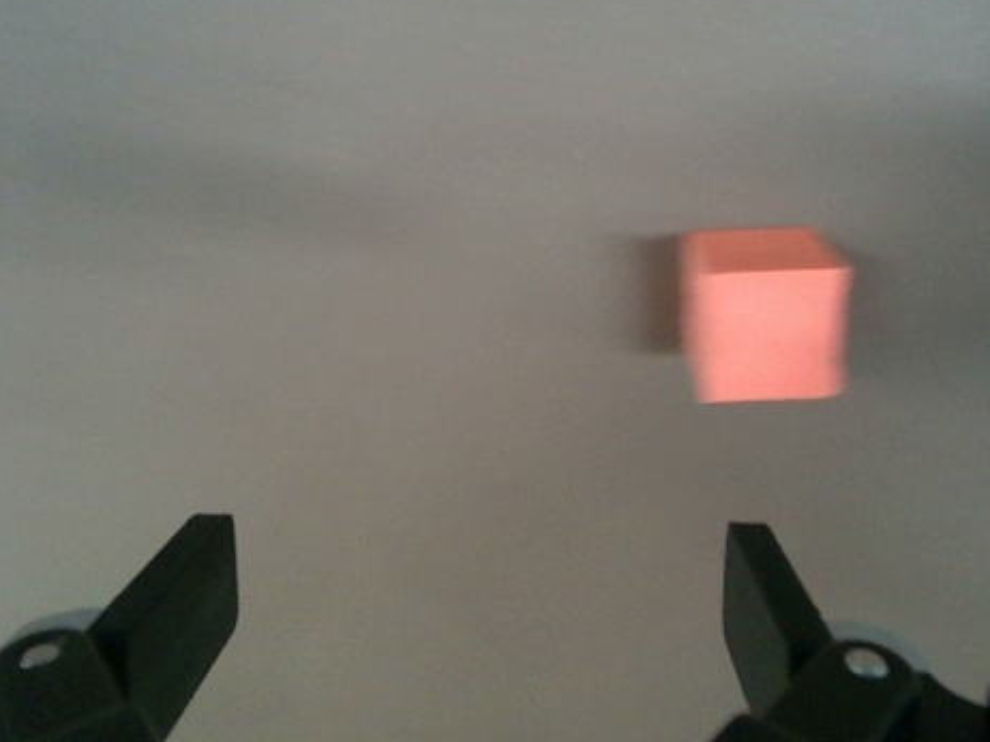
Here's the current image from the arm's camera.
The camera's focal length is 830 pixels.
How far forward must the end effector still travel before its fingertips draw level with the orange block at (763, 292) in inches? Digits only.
8.2
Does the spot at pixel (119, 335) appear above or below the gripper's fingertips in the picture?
above
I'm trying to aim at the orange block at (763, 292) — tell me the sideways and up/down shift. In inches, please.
4.4 right, 1.1 up
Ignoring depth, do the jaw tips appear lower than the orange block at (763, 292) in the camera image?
yes
